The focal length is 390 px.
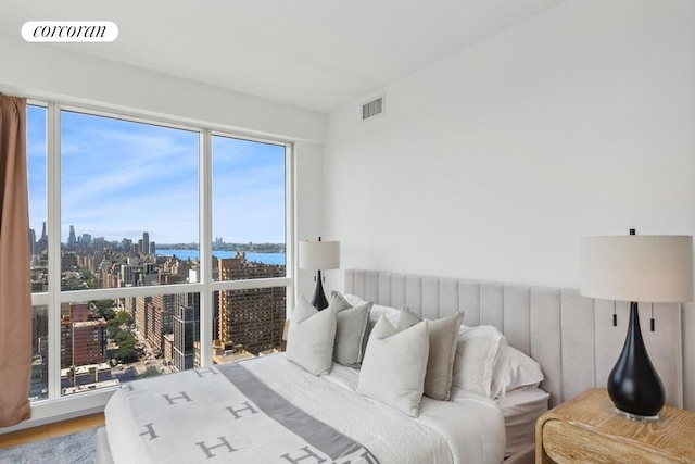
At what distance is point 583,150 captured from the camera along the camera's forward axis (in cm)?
227

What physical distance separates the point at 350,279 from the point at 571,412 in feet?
7.76

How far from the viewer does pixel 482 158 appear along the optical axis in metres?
2.82

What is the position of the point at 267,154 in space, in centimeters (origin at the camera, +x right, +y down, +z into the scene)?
(-91, -88, 441)

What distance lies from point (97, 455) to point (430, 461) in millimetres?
1747

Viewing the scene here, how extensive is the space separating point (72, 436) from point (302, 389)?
1973 mm

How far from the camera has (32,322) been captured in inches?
118

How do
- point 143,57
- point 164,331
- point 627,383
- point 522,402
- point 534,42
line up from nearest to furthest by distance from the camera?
point 627,383
point 522,402
point 534,42
point 143,57
point 164,331

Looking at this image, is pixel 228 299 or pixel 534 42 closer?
pixel 534 42

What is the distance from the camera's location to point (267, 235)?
4.38 metres

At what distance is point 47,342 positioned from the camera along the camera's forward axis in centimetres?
313

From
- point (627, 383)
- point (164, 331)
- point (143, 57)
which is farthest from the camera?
point (164, 331)

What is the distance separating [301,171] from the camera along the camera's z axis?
4414 mm

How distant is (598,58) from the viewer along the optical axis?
7.23 ft

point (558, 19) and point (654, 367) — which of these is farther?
point (558, 19)

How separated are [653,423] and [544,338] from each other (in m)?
0.70

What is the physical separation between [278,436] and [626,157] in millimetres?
2280

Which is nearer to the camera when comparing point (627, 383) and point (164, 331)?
point (627, 383)

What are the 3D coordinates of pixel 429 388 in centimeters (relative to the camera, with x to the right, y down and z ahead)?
(45, 85, 211)

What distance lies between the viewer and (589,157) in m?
2.25

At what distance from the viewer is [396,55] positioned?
120 inches

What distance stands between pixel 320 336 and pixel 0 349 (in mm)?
2366

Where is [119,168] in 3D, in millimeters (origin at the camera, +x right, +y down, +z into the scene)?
(-2080, -576, 3533)
